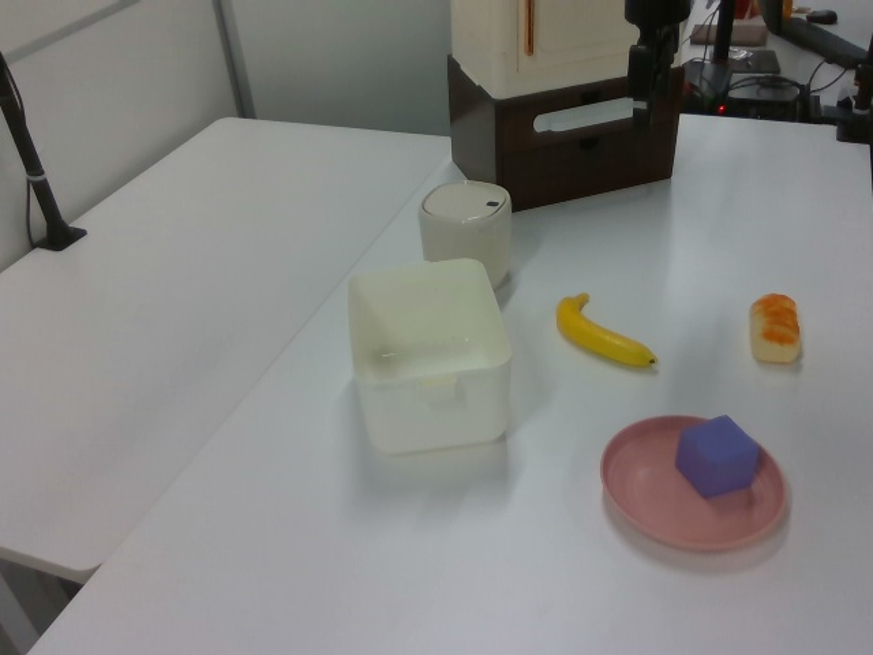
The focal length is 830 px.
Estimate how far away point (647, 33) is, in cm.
95.8
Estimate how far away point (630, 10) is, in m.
0.958
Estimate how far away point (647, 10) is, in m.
0.942
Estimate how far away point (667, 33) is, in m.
0.995
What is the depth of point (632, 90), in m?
0.973
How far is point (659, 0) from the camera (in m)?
0.931
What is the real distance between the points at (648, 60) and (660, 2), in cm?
6.4
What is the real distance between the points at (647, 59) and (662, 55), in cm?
4.4
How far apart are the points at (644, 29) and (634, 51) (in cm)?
3.3
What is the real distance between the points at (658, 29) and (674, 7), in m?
0.028
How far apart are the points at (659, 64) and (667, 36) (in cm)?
4.6
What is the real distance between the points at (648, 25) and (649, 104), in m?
0.092
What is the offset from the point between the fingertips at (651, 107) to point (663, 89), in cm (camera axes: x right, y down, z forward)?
2.2, -2.9, 2.4
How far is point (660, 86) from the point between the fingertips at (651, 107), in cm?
4.4
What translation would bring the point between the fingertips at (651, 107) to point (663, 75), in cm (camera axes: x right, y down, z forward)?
1.9, -4.3, 1.3
